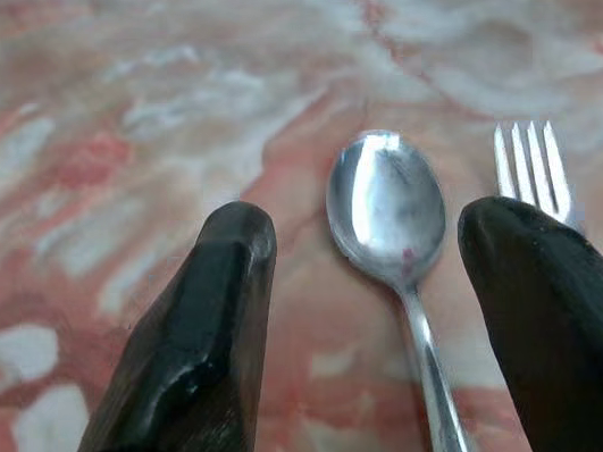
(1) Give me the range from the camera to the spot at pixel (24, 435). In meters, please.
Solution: Around 0.136 m
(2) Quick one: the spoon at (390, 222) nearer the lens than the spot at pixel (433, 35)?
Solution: Yep
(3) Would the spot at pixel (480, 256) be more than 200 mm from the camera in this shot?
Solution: Nope
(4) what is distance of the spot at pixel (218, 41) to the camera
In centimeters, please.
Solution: Around 31.8 cm
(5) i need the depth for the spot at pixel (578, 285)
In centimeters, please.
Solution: Around 6.3 cm
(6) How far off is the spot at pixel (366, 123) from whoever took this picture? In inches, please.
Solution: Around 8.8 in
